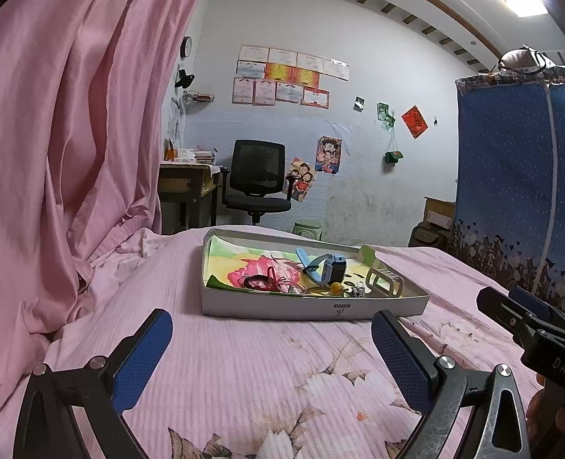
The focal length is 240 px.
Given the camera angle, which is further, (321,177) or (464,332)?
(321,177)

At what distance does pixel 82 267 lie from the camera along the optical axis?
1.353 feet

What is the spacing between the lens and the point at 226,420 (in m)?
0.11

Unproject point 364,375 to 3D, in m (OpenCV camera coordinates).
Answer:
(0.072, 0.122, 0.169)

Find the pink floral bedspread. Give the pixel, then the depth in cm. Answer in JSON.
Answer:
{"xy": [276, 392], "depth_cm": 13.9}

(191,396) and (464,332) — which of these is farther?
(464,332)

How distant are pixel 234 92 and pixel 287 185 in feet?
3.38

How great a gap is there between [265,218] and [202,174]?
127.6 centimetres

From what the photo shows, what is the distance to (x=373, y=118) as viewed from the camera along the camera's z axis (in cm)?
224.4

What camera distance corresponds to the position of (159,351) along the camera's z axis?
0.280ft

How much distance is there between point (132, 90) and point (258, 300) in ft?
2.89

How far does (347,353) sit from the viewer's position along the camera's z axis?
203 mm

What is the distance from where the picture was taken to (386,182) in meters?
2.43

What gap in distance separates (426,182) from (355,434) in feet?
9.99

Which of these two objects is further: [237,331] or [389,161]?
[389,161]

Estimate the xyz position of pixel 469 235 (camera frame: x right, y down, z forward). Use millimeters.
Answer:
(1147, 17, 1140)

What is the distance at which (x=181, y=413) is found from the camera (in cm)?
10.7

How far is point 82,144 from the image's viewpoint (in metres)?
0.34
